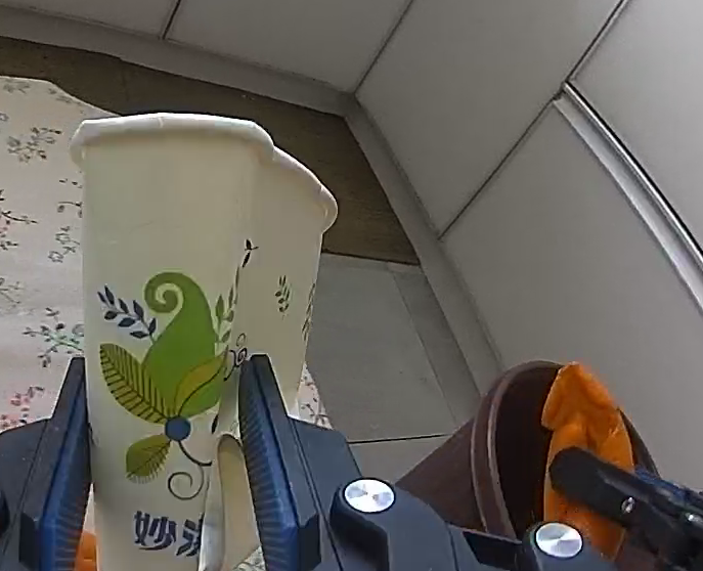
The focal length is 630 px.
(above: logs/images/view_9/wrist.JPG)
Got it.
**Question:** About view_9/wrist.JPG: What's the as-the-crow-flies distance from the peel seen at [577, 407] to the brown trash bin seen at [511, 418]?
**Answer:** The brown trash bin seen at [511, 418] lies at a distance from the peel seen at [577, 407] of about 35.3 cm.

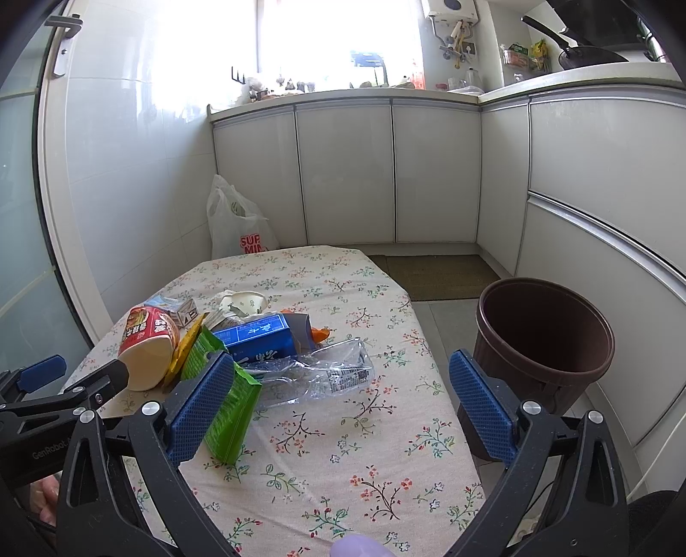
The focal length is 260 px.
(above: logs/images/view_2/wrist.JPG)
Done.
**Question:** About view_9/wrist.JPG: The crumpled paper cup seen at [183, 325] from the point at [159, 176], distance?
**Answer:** The point at [159, 176] lies at a distance from the crumpled paper cup seen at [183, 325] of about 2.3 cm.

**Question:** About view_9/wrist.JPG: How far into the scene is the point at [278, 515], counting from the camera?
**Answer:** The distance between the camera and the point at [278, 515] comes out to 8.1 cm.

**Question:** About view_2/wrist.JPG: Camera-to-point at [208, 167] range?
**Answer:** The depth of the point at [208, 167] is 99.0 cm.

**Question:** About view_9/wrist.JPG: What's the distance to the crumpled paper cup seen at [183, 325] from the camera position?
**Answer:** The crumpled paper cup seen at [183, 325] is at a depth of 9.2 cm.

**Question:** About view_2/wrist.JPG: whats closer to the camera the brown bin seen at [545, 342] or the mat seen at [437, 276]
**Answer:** Between the brown bin seen at [545, 342] and the mat seen at [437, 276], the one closer to the camera is the brown bin.

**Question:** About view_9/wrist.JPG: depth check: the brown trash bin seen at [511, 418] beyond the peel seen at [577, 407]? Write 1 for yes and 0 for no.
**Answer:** 1

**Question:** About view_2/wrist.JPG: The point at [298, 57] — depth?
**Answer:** Seen from the camera, the point at [298, 57] lies at a depth of 126.7 cm.

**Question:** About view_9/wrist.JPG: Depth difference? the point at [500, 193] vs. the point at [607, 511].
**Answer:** Behind the point at [607, 511], at a greater camera distance, sits the point at [500, 193], by 69.9 cm.

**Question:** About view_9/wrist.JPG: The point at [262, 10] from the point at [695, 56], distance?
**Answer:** The vector from the point at [262, 10] to the point at [695, 56] has a length of 69.9 cm.

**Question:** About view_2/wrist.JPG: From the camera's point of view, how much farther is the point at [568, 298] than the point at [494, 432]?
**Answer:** The depth gap between the point at [494, 432] and the farther point at [568, 298] is 30.1 cm.

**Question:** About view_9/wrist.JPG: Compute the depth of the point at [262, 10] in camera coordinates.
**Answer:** By my estimate, the point at [262, 10] is 99.2 cm from the camera.

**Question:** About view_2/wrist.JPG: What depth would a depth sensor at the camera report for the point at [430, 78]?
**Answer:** The estimated depth of the point at [430, 78] from the camera is 123.1 cm.

